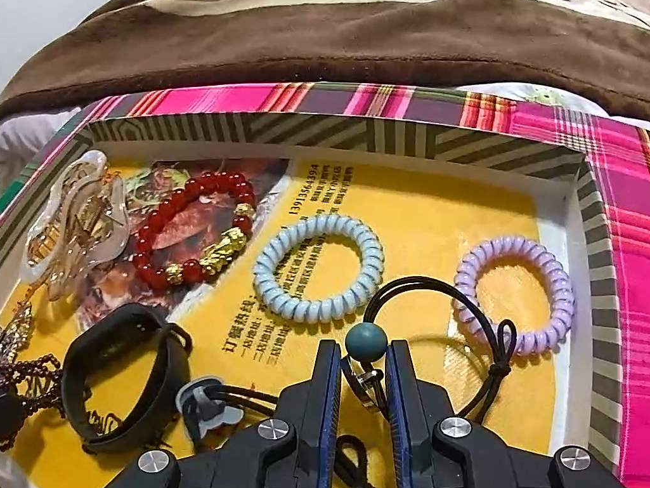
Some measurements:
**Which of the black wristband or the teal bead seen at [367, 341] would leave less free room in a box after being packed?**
the black wristband

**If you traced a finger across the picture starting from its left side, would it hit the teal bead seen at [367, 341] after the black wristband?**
yes

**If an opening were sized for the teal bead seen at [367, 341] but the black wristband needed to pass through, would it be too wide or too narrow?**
too narrow

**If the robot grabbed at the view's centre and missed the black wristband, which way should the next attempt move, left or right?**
left

